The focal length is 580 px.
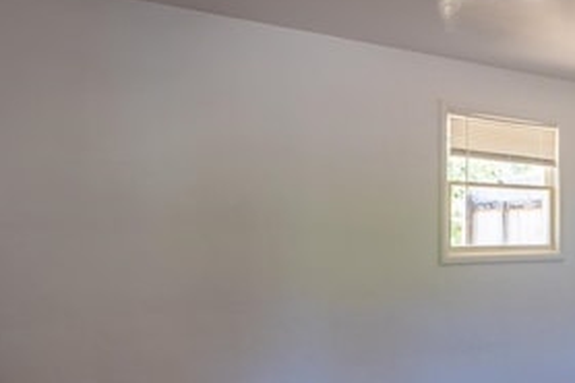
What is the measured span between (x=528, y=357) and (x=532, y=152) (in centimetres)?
167

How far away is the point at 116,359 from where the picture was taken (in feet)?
10.8

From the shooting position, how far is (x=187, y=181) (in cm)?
348

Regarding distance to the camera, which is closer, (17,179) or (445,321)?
(17,179)

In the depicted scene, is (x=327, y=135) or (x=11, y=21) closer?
(x=11, y=21)

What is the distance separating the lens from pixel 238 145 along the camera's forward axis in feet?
11.8

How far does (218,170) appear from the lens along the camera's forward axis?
3.55 metres

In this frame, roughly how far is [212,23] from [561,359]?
3705 millimetres

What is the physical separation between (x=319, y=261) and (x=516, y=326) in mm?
1794

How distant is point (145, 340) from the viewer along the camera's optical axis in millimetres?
3352

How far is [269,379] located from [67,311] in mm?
1185

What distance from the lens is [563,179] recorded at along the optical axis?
4598 mm

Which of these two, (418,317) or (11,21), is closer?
(11,21)

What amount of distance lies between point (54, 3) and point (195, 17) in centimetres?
70

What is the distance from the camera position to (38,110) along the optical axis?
128 inches

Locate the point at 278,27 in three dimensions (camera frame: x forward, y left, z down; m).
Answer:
(3.72, 0.02, -1.01)

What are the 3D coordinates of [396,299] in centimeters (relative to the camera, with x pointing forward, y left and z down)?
(393, -77, 75)

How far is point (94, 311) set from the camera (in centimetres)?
328

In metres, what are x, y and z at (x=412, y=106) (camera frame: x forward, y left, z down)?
(4.08, -0.91, -0.60)

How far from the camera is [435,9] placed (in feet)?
10.6

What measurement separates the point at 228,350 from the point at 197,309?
312 mm
